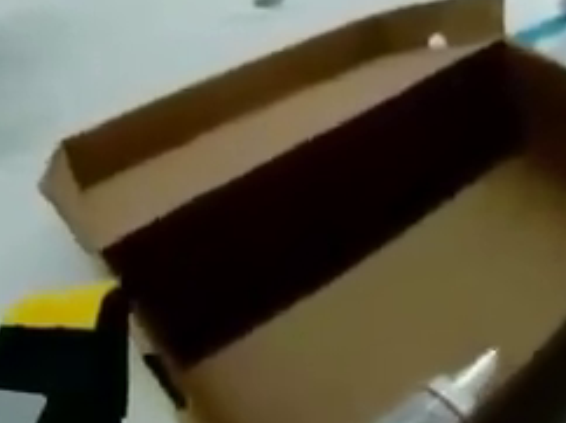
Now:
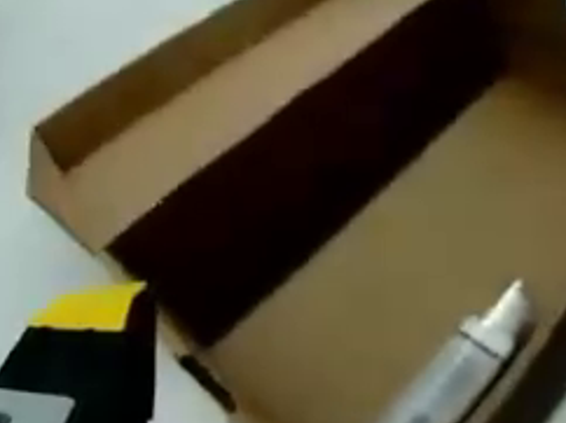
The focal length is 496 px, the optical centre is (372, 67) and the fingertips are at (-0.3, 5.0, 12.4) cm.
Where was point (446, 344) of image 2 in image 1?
[413, 397]
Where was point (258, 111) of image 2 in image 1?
[269, 150]
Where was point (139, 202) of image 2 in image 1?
[142, 216]
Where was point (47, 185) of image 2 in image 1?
[63, 190]
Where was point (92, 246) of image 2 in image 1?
[90, 248]
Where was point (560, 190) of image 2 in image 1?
[546, 265]
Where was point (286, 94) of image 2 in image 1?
[294, 140]
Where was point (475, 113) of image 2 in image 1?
[481, 185]
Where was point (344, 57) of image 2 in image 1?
[353, 114]
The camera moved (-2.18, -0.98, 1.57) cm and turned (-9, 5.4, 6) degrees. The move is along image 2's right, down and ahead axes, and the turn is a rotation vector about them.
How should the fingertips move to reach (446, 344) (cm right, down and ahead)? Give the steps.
In image 1: (413, 397)
Lens distortion: too large to triangulate
Depth by eye: about 22.6 cm
Right of the camera: about 3.8 cm
Down from the camera: about 14.3 cm
From the fingertips = (right, down, depth) - fingertips = (3.8, 14.3, 22.6) - (-0.3, 5.0, 12.4) = (4.1, 9.3, 10.2) cm
Is that point where the fingertips would close? no
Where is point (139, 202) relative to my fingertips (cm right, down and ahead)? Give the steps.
In image 1: (142, 216)
Lens distortion: too large to triangulate
Depth by eye: about 20.2 cm
Right of the camera: about -10.6 cm
Down from the camera: about 6.1 cm
From the fingertips = (right, down, depth) - fingertips = (-10.6, 6.1, 20.2) - (-0.3, 5.0, 12.4) = (-10.3, 1.1, 7.8) cm
Is that point where the fingertips would close? no
